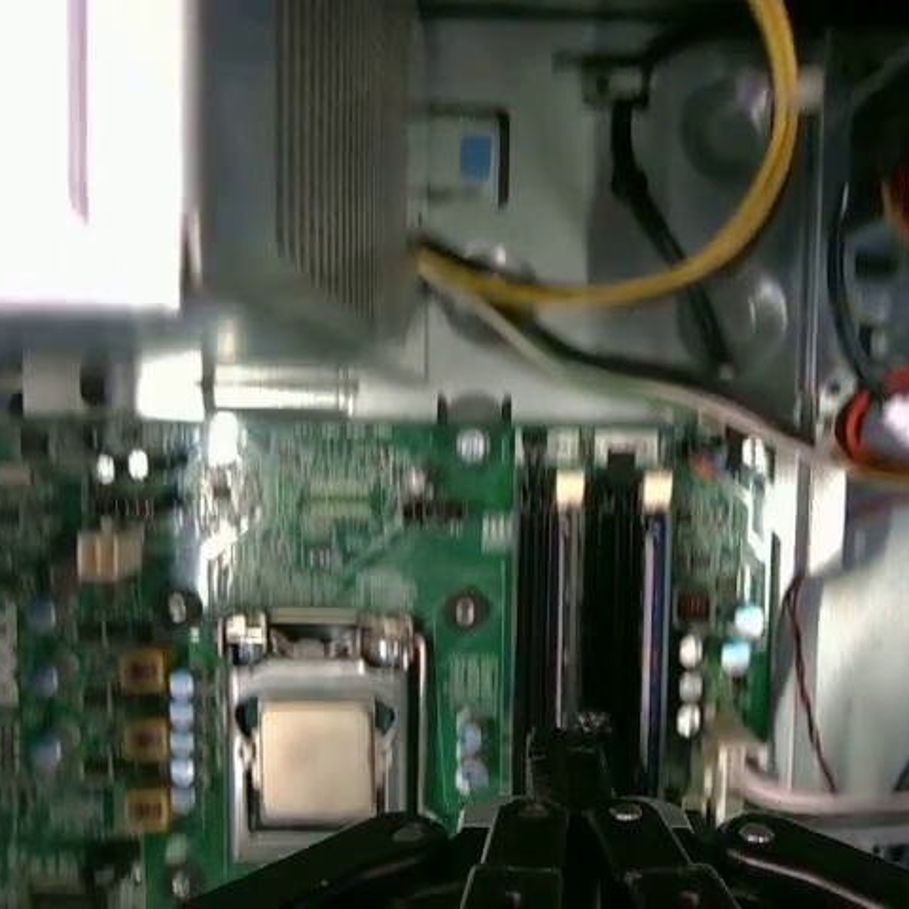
Query: Could you tell me whether the processor socket located at (317,762) would fit into a gap 0.013 meters wide? (yes/no)
Result: no
